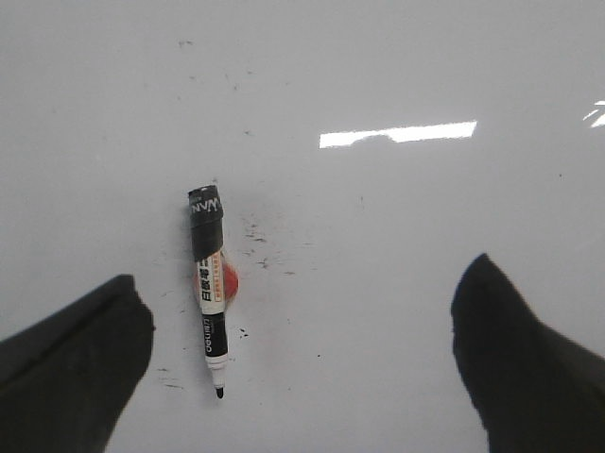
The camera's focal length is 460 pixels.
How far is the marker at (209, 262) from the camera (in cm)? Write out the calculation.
Actual size: about 13.9 cm
Edges: (204, 187), (218, 397)
Size in the image = sqrt((218 - 204)^2 + (397 - 187)^2) = 210 px
Depth = focal length * actual size / size in the image = 460 * 13.9 / 210 = 30.4 cm
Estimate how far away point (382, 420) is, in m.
0.335
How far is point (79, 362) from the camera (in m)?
0.078
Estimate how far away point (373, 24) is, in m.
0.314
